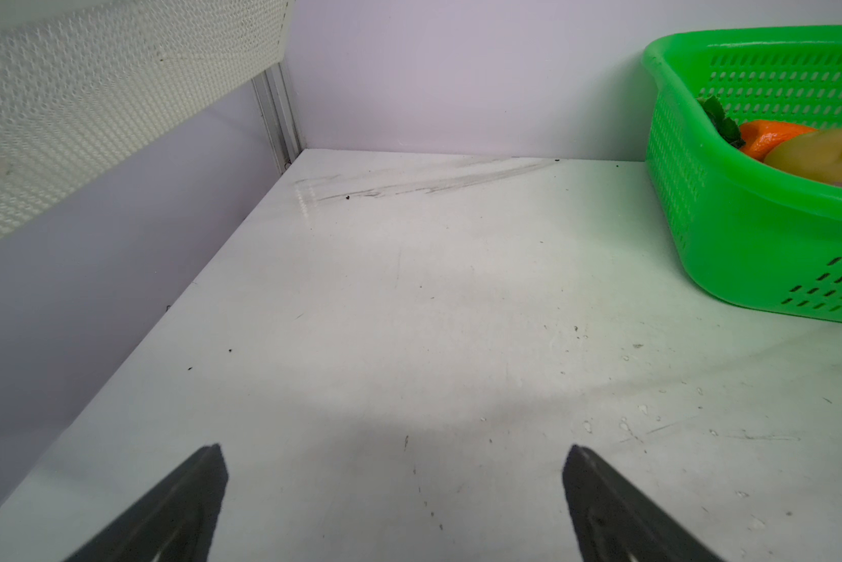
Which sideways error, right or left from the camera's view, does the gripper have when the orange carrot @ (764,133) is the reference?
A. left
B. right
A
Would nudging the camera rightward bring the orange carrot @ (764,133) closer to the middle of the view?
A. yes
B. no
A
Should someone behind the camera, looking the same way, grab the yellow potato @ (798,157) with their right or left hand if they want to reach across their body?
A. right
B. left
B
